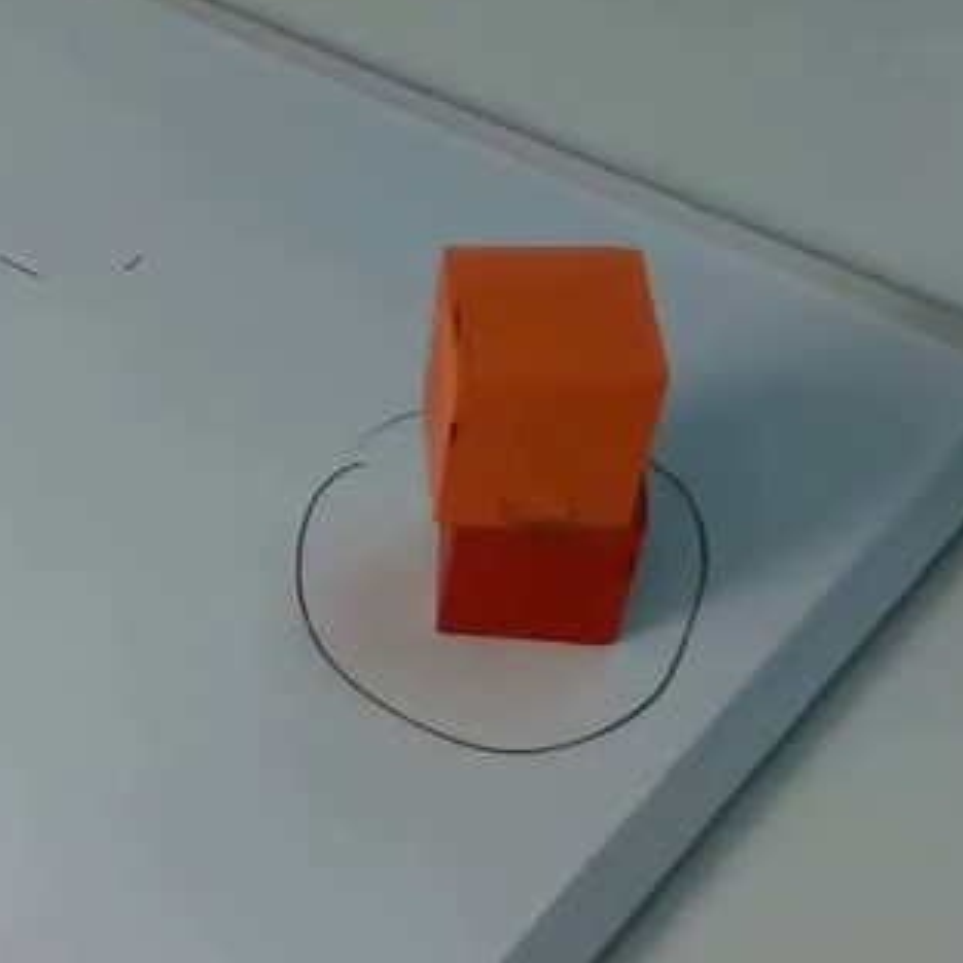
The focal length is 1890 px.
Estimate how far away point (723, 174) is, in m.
0.687
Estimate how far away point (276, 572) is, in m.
0.547
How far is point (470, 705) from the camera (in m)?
0.515
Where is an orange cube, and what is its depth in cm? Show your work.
Position in the image: (550, 375)
Endpoints: (543, 519), (549, 247)
Size in pixels = √((549 − 543)² + (519 − 247)²) = 272 px
Physical size ≈ 6.8 cm
Distance = focal length × physical size / size in pixels = 1890 × 6.8 / 272 = 47.2 cm
